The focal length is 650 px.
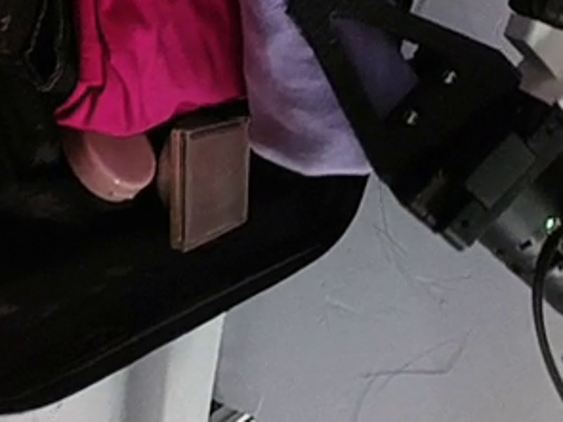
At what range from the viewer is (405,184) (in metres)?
0.24

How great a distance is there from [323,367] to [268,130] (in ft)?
1.35

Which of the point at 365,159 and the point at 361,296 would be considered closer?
the point at 365,159

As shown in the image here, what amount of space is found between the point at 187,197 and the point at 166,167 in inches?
0.80

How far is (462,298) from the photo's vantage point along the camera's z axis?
1.873ft

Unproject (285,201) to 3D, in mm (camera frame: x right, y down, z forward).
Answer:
(3, -7, 481)

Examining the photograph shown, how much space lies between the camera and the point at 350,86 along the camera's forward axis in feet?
0.79

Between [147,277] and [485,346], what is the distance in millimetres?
357

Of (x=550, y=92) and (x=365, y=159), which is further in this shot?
(x=365, y=159)

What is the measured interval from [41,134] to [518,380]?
18.17 inches

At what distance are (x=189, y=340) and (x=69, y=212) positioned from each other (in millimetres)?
284

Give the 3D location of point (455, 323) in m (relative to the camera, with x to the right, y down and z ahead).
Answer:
(0.157, 0.104, 0.577)

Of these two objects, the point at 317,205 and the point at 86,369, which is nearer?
the point at 86,369

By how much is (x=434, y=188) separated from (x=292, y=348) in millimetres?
443

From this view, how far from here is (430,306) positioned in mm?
584

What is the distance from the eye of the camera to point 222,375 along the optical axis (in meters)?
0.68

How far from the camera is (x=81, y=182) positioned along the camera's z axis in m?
0.33

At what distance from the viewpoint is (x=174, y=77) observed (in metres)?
0.32

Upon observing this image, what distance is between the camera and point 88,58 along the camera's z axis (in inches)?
10.18

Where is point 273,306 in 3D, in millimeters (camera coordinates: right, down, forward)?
(-8, 95, 646)

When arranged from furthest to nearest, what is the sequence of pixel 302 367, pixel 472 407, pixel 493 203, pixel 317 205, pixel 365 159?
pixel 302 367
pixel 472 407
pixel 317 205
pixel 365 159
pixel 493 203

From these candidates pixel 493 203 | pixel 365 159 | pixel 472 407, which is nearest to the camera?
pixel 493 203

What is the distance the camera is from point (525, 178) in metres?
0.23
